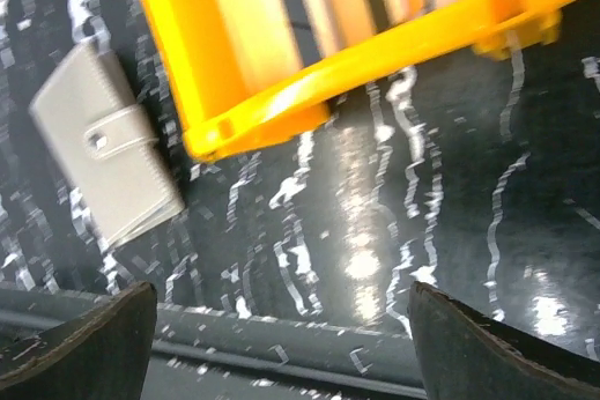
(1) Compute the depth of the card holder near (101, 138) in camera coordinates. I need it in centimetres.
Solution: about 26.1cm
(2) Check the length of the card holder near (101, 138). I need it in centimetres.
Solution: about 11.0cm
